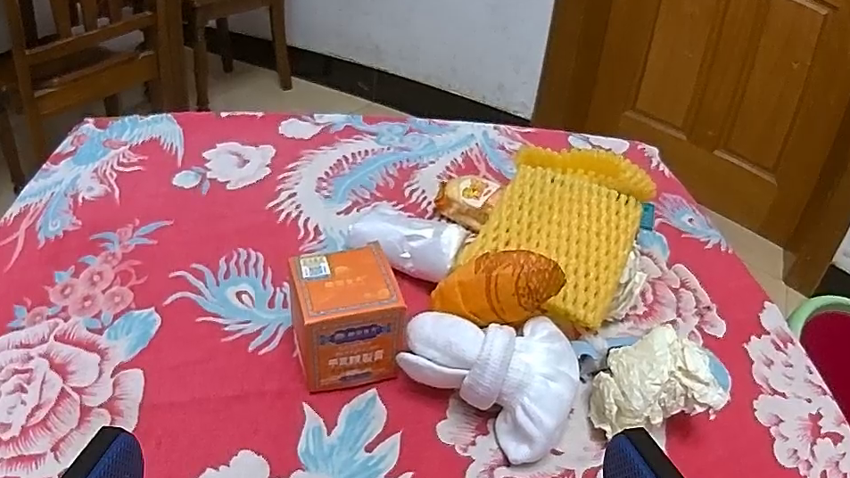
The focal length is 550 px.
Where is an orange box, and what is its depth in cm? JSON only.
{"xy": [348, 309], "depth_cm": 23.1}
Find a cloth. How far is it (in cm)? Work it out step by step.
Pixel: (526, 377)
Opposite edges: (437, 312), (565, 422)
Apparent span = sqrt((565 - 437)^2 + (422 - 312)^2) = 169 px
Real span ≈ 7.6 cm
Depth = focal length * real span / apparent span = 550 * 7.6 / 169 = 24.7 cm
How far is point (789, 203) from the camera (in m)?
1.327
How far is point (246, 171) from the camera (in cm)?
41.1
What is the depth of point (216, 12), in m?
1.532
